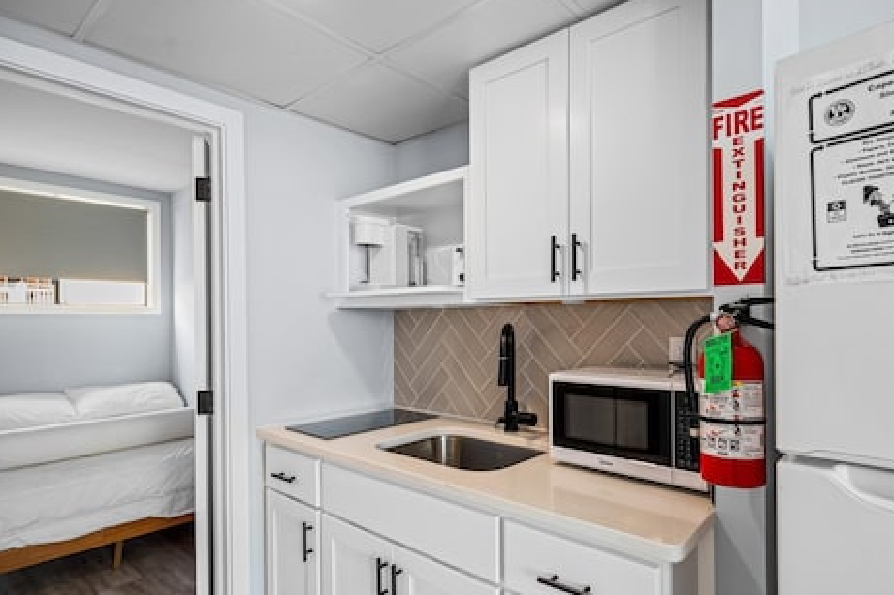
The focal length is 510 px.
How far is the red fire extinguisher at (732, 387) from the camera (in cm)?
96.0
